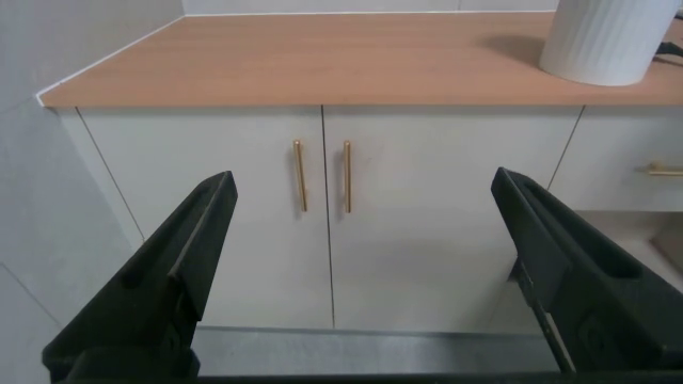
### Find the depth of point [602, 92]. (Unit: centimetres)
46

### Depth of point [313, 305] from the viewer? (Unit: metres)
0.81

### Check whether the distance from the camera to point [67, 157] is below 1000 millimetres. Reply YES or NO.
YES

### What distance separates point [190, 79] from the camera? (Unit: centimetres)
52

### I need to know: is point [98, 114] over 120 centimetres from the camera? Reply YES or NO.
NO

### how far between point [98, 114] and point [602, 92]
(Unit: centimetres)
69

